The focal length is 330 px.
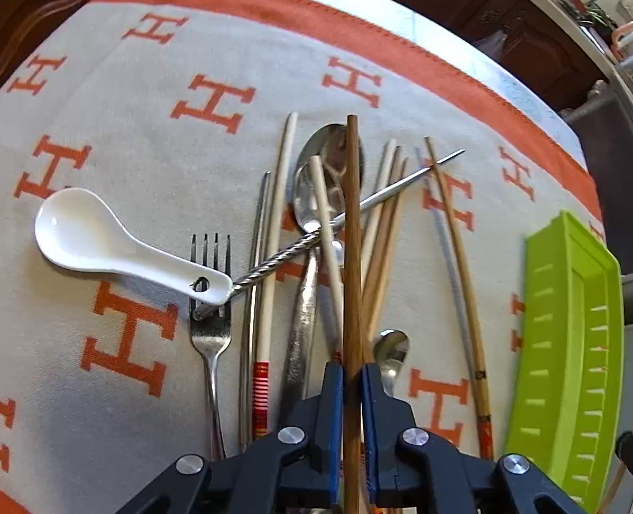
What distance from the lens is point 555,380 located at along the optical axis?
15.6 centimetres

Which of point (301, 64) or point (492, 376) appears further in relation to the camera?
point (301, 64)

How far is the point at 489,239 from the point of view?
0.222 m

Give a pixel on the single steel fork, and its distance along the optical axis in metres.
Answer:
(210, 318), 0.148 metres

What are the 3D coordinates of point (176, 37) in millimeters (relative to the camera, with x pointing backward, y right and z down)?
(-197, -113, -176)

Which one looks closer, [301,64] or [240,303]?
[240,303]

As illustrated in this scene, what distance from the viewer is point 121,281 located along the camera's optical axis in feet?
0.463

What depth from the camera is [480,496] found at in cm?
5.4

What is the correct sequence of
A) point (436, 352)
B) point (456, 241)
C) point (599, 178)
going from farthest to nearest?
point (599, 178)
point (456, 241)
point (436, 352)

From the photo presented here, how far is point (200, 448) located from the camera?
128 mm

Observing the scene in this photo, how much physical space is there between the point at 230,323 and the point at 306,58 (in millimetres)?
205

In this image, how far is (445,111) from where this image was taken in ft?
0.832

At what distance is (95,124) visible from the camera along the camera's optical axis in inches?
6.27

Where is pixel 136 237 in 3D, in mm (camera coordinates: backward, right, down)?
(-150, -93, -12)

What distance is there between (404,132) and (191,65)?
0.165 m

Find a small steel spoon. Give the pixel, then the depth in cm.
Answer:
(390, 351), 16.1 cm

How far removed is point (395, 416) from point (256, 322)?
8.8 centimetres

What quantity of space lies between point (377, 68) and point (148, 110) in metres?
0.185

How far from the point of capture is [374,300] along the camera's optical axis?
173mm

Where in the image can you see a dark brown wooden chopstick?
(351, 260)
